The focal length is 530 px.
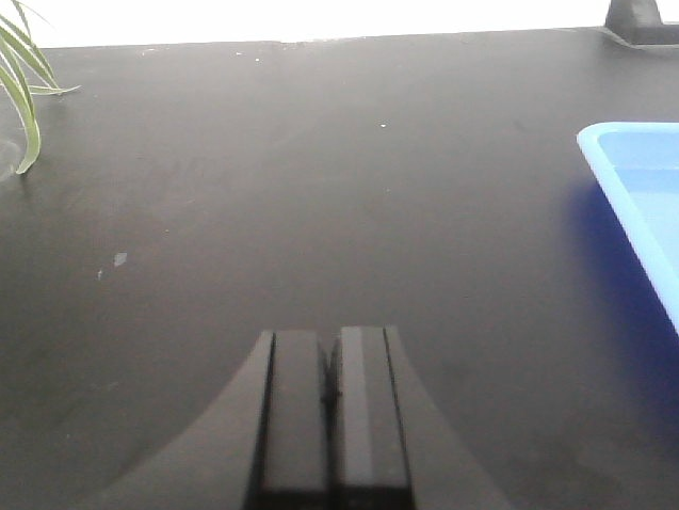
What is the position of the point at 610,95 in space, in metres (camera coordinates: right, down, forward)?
(0.275, -0.163, 0.538)

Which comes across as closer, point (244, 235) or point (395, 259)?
point (395, 259)

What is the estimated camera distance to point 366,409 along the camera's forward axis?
88 mm

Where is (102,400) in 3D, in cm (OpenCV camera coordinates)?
(-11.8, 7.3, 26.6)

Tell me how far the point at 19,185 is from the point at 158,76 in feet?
0.85

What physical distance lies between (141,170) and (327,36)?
0.40 m

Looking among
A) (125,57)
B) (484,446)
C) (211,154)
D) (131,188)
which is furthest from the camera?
(125,57)

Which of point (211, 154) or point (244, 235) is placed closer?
point (244, 235)

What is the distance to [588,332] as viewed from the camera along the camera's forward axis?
0.955 ft

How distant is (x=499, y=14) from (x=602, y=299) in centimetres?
54.7

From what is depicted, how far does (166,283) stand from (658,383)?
278mm

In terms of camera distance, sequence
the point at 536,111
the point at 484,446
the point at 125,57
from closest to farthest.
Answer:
1. the point at 484,446
2. the point at 536,111
3. the point at 125,57

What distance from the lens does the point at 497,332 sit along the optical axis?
293 mm

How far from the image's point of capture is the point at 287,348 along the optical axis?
105 mm

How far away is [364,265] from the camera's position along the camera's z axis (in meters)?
0.34

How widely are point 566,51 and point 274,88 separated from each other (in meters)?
0.36

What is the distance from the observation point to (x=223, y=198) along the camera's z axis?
412mm

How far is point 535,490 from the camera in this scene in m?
0.23

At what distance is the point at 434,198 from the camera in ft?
1.31

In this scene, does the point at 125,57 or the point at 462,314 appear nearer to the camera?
the point at 462,314

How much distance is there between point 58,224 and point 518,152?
0.37 metres

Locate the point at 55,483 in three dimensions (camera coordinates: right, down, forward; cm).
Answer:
(-12.4, 10.0, 23.2)

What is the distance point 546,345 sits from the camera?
28.5cm
